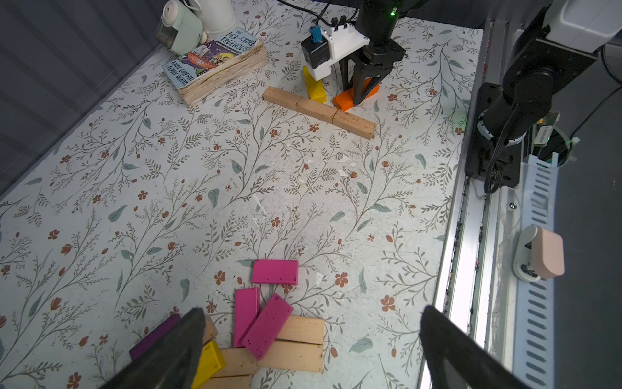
TCP advance needed to reach the spare blocks @ column 274, row 271	15 centimeters.
L/R of the spare blocks @ column 274, row 271 w.r.t. gripper	Left.
